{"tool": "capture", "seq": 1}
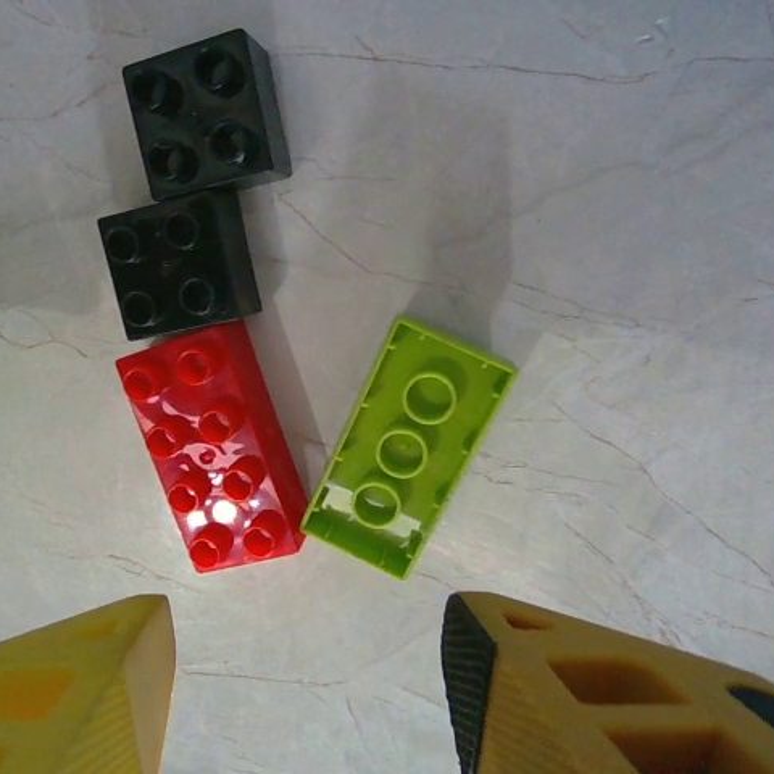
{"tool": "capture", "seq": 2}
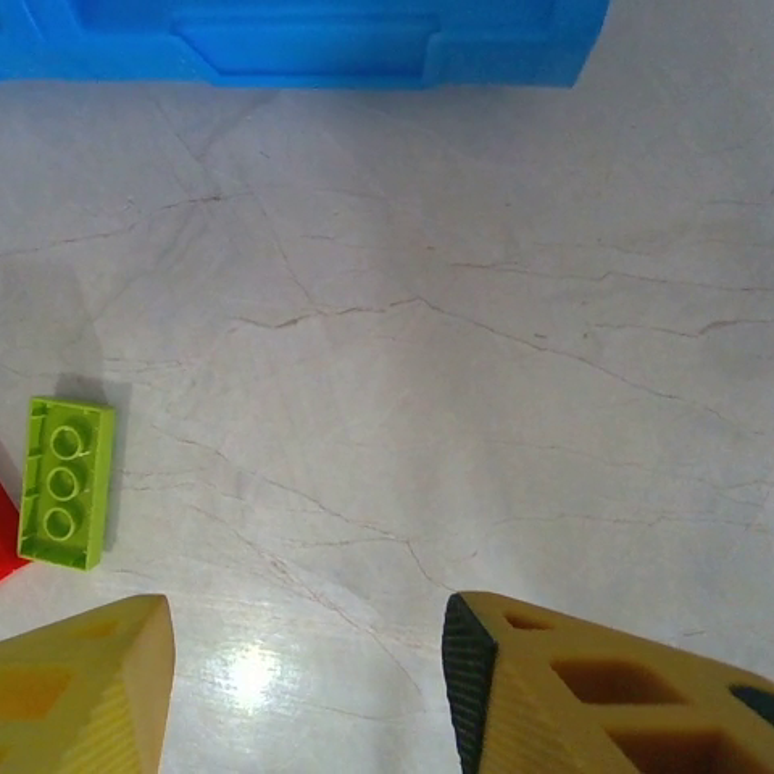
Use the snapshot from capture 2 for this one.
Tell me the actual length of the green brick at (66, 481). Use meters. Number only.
0.063

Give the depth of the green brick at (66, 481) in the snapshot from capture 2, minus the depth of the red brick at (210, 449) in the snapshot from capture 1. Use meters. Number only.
0.083

